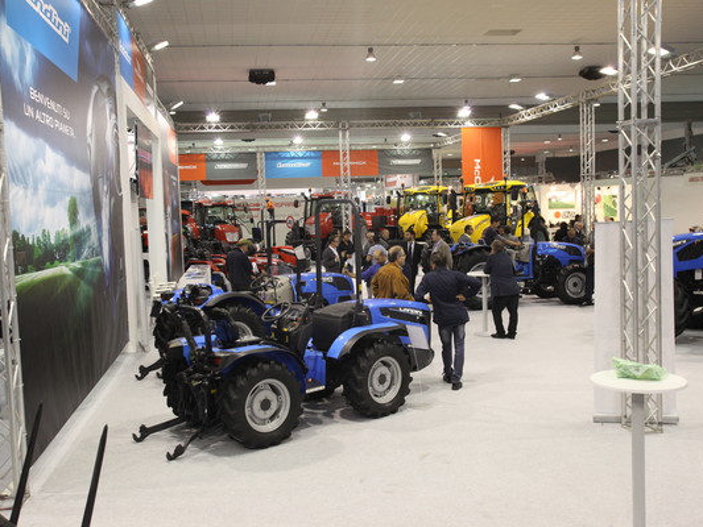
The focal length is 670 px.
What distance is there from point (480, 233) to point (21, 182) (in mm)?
10544

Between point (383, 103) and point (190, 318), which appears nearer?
point (190, 318)

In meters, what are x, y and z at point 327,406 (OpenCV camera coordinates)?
(-0.20, 1.19, 5.63)

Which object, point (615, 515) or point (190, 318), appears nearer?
point (615, 515)

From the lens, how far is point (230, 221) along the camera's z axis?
1995 cm

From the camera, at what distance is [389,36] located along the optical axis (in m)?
12.1

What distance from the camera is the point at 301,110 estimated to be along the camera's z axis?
792 inches

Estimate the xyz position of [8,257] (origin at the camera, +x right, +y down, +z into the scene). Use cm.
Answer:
(-194, -3, 381)

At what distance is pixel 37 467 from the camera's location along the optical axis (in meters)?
4.41

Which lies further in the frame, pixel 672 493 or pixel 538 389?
pixel 538 389

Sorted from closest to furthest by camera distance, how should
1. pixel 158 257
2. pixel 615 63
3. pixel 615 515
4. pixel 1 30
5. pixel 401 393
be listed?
pixel 615 515 < pixel 1 30 < pixel 401 393 < pixel 158 257 < pixel 615 63

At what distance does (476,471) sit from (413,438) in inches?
29.0

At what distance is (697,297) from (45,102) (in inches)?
289

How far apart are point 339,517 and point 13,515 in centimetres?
201

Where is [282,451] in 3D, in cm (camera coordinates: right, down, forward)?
(-47, 128, 459)

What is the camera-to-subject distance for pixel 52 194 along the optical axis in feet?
16.9

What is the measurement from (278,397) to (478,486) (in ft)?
5.05

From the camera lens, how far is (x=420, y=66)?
1463cm

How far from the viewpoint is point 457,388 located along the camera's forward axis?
616cm

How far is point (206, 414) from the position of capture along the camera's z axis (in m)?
4.55

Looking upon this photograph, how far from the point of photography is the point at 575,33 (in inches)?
487

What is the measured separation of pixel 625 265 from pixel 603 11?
7730mm

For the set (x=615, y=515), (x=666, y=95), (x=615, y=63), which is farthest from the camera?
(x=666, y=95)
